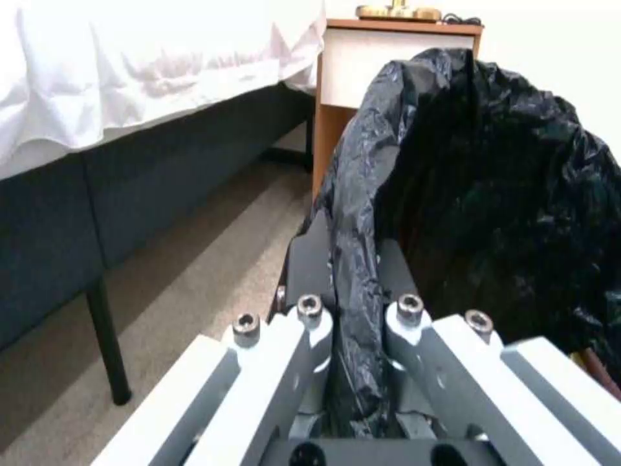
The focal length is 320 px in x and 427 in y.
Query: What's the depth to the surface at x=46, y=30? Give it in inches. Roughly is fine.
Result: 10 inches
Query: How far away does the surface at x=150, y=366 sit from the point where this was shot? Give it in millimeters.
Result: 567 millimeters
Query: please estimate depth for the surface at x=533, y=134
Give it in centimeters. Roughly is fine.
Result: 18 centimeters
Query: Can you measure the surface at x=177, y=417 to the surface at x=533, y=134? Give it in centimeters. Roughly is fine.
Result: 20 centimeters
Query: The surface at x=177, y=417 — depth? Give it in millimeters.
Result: 65 millimeters
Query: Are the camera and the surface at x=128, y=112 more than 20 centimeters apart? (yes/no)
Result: yes
